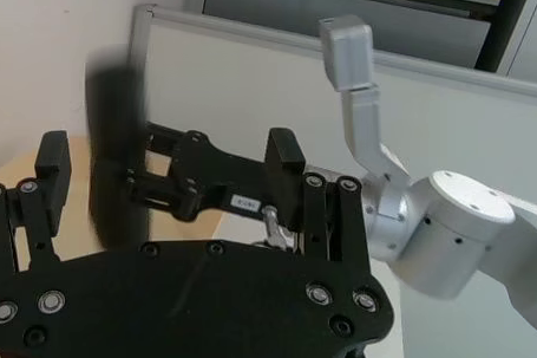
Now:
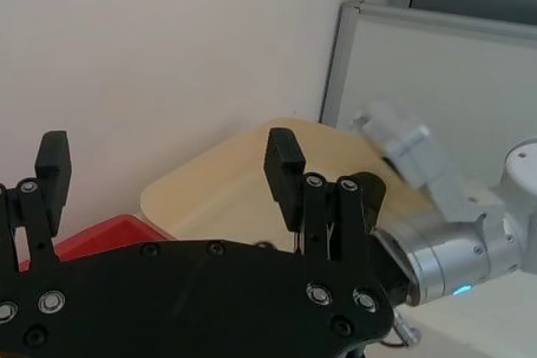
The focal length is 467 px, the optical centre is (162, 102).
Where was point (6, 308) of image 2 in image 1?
on the gripper
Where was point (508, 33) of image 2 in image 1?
[283, 41]
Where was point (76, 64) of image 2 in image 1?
out of view
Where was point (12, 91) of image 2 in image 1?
out of view
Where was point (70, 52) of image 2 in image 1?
out of view
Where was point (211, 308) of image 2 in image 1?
on the gripper
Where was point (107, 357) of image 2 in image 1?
on the gripper
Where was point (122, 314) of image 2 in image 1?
on the gripper
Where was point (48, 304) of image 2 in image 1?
on the gripper
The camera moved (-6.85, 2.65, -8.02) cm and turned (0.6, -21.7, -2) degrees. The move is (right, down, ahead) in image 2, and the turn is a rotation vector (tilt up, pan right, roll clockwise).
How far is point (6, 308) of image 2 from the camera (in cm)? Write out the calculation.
In image 1: it moves with the camera, so can't triangulate
Depth: about 11.2 cm
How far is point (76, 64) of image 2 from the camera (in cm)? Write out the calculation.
In image 1: out of view, so can't triangulate
Depth: about 46.3 cm
